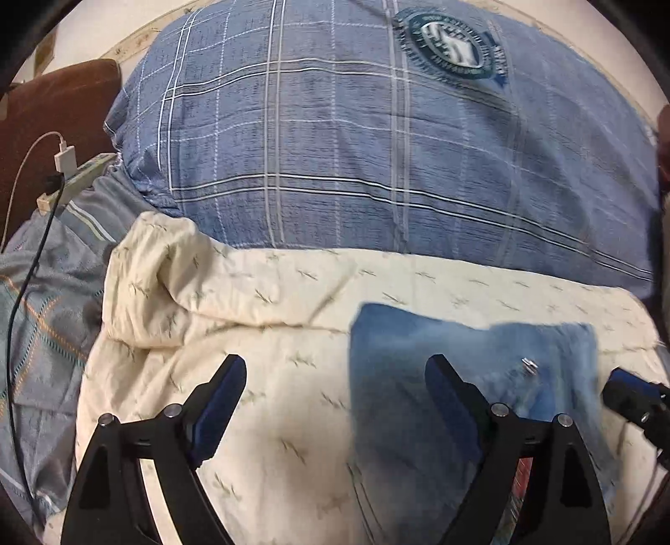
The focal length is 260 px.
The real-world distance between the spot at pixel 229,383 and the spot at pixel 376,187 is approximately 247 millimetres.
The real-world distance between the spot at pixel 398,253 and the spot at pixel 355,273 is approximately 63 millimetres.
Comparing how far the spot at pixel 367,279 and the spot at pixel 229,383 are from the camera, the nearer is the spot at pixel 229,383.
